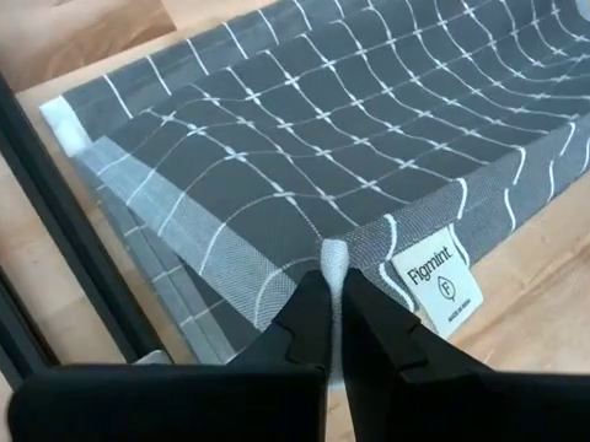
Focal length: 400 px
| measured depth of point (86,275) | 9.3 inches |
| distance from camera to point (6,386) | 8.8 inches |
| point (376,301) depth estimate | 3.3 inches |
